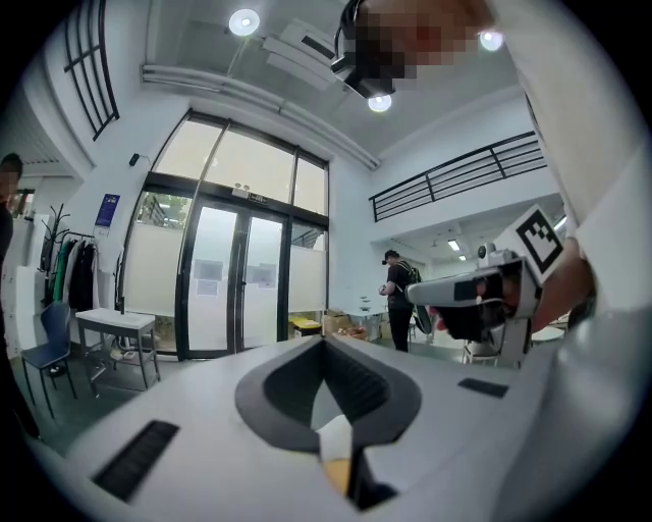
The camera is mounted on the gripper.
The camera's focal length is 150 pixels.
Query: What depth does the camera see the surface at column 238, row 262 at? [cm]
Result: Roughly 227.3 centimetres
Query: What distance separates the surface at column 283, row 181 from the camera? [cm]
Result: Roughly 298.5 centimetres
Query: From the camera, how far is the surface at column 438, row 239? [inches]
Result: Roughly 158.0 inches
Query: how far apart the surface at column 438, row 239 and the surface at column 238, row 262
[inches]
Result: Roughly 201.1 inches
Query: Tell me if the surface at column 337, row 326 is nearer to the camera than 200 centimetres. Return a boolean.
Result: False
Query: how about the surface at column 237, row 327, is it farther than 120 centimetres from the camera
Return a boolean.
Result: True
